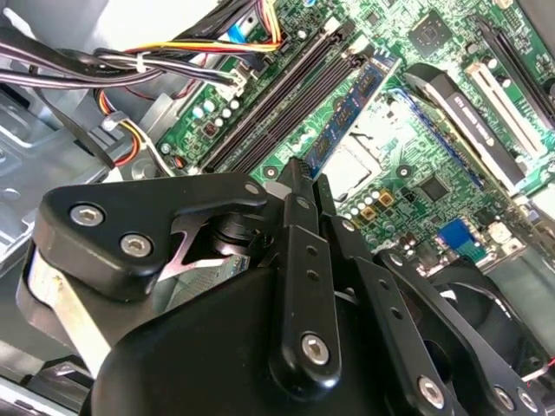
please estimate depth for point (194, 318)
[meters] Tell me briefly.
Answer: About 0.068 m.
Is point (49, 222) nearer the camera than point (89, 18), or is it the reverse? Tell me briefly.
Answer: Should be point (49, 222).
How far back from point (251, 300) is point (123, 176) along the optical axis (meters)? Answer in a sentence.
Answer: That's about 0.221 m.
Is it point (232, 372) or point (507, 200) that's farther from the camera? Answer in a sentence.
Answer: Point (507, 200) is farther.
